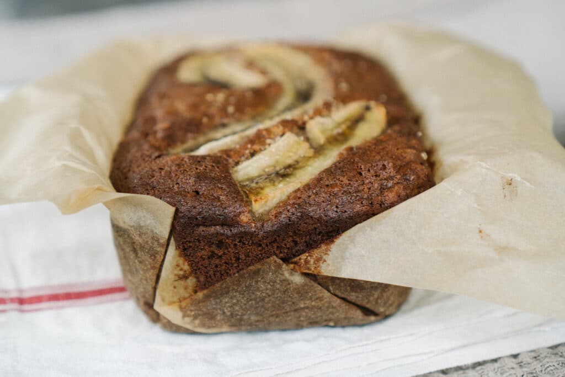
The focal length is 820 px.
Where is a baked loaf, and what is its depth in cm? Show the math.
Pixel: (264, 184)
Edges: (148, 313), (374, 62)
Size in pixels = √((374 - 148)² + (313 - 62)²) = 338 px
Actual size ≈ 11.8 cm
Depth = focal length × actual size / size in pixels = 820 × 11.8 / 338 = 28.6 cm
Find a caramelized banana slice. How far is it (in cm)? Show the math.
Pixel: (291, 85)
Edges: (191, 154), (313, 60)
Size in pixels = √((313 - 191)² + (154 - 60)²) = 154 px
Actual size ≈ 6.8 cm
Depth = focal length × actual size / size in pixels = 820 × 6.8 / 154 = 36.2 cm
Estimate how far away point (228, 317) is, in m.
0.281
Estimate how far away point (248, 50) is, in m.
0.388
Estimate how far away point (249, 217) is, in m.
0.269
